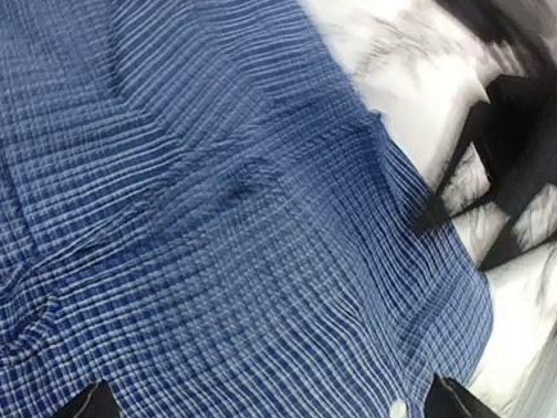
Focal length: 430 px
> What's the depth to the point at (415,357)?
25.5 cm
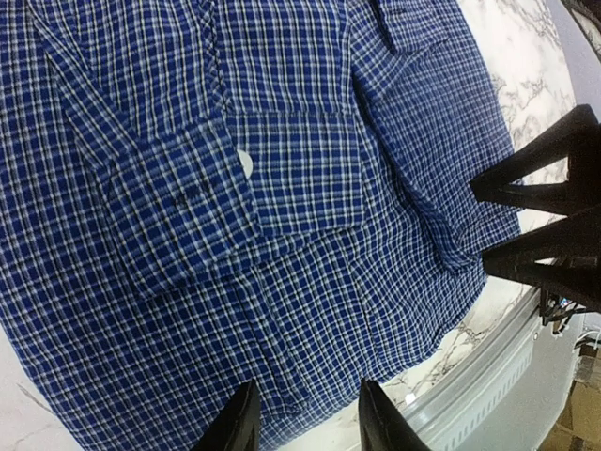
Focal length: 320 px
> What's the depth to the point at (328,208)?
13.8 cm
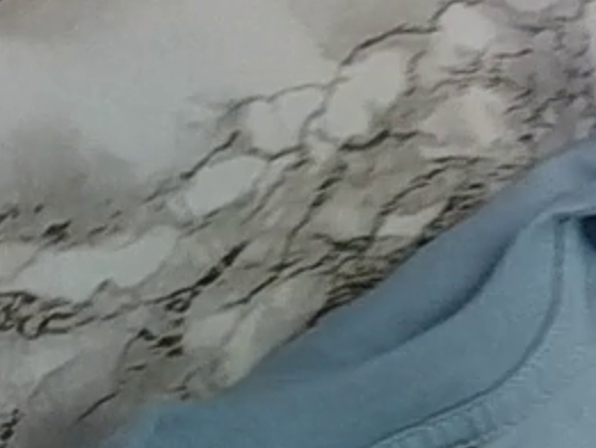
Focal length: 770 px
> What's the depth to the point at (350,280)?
16.4 cm
